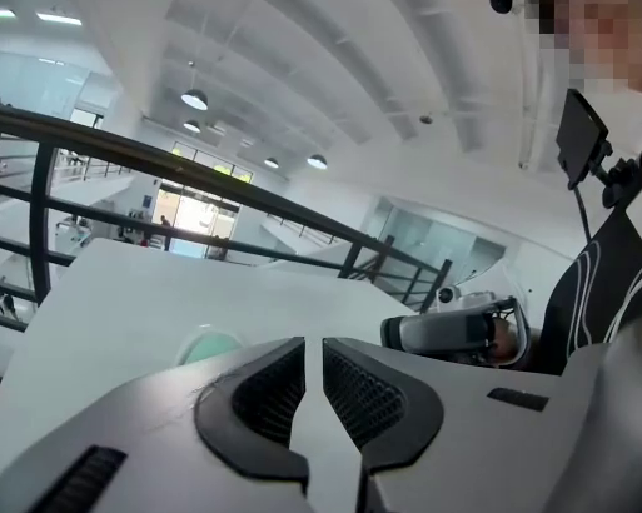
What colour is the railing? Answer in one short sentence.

The railing is dark, close to black.

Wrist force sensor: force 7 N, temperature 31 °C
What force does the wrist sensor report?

7 N

If I'm looking through this camera, how far away is the spot at <352, 182>? Answer in a sentence.

It's roughly 5.46 meters from the lens.

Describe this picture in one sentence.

A gripper's two dark, textured fingers point towards a white table with a pale green item on it, beside a dark railing in a large, bright white hall with hanging lamps.

Tell me the depth offset from the point at pixel <208, 344> to the spot at <379, 197>. Tell me briefly.

About 5.11 meters further away.

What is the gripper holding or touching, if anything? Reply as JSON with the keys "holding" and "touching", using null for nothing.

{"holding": null, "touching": null}

